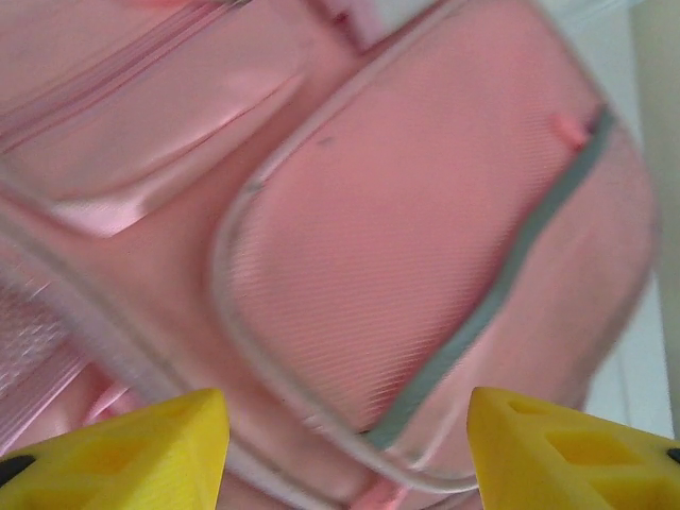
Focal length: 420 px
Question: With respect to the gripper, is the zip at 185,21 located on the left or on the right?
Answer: Left.

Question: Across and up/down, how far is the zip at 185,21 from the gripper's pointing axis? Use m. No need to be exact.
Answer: Left: 0.05 m, up: 0.08 m.

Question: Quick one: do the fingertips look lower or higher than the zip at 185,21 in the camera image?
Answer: Lower.

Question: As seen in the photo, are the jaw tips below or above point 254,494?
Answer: Above.

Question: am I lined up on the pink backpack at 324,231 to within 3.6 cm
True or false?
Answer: True.

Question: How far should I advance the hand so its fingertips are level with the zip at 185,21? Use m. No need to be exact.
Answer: 0.08 m.

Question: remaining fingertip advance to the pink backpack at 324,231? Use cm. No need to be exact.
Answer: 7 cm.

